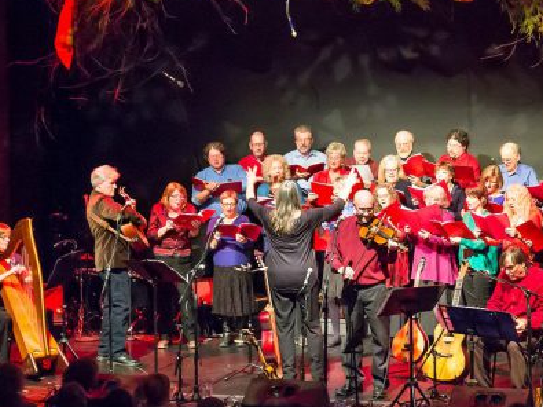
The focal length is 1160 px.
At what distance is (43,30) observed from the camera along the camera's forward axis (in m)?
13.1

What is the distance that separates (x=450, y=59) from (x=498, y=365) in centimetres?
389

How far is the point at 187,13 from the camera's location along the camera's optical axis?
523 inches

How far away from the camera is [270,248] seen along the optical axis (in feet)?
30.0

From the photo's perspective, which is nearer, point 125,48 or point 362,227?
point 362,227

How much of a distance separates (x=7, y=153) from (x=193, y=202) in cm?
213

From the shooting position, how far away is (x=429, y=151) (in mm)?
12918

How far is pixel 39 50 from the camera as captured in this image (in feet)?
42.8

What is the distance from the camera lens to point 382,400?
9.03 m

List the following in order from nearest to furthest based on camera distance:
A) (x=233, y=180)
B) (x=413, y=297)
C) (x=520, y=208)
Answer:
(x=413, y=297) < (x=520, y=208) < (x=233, y=180)

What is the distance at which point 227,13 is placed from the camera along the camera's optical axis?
43.5ft

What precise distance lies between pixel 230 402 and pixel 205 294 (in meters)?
2.95

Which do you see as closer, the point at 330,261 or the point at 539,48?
the point at 330,261

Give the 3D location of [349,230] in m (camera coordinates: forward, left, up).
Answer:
(9.17, -0.62, -0.21)

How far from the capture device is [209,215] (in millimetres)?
11066

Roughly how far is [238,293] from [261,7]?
3793 mm

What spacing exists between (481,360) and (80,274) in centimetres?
464

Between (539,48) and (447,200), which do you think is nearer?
(447,200)

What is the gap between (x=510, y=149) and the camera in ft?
38.3

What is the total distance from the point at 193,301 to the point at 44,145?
4.07m

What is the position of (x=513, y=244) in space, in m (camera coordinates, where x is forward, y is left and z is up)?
(9.45, -1.98, -0.33)

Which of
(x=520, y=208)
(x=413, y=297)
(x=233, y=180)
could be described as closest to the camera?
(x=413, y=297)

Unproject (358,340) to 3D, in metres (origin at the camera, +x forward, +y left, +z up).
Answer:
(9.13, -0.68, -1.08)
